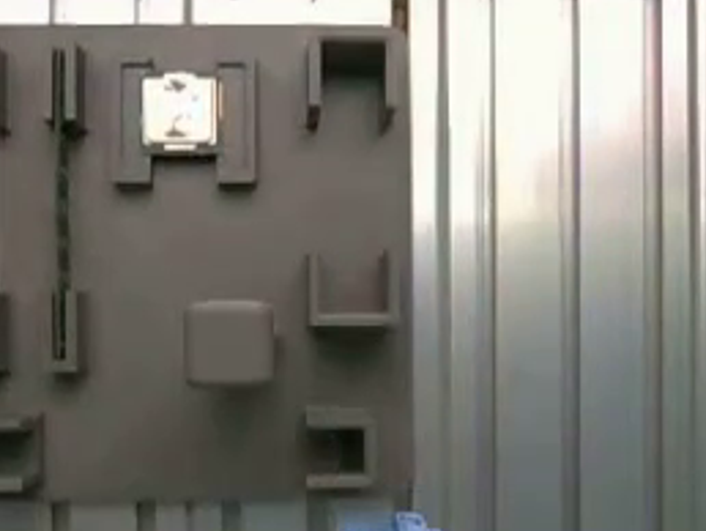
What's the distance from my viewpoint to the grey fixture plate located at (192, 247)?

19.5 in

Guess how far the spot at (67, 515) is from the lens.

19.3 in

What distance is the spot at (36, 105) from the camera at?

19.4 in

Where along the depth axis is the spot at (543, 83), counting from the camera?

20.4 in

